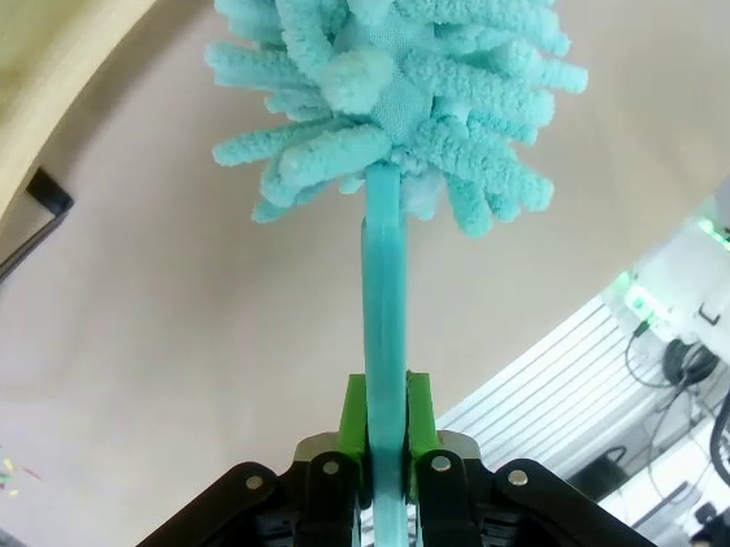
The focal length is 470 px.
> Depth of the spot at pixel 611,404 from the viewer (metres)? A rough figure will do. Number only.
0.74
> In terms of distance from the camera, by what margin does the spot at pixel 664,424 exceed the spot at pixel 30,519 (metres)? A rough figure will do. Number only.
0.24
> Pick the nearer of the spot at pixel 18,212 and the spot at pixel 12,153.
spot at pixel 12,153
> Estimate the camera's range to the spot at pixel 164,29. Answer in metres. A rough figure will do. Number only.
0.28
> Distance from camera to the spot at pixel 25,27: does it exceed 0.06 m?
Yes.
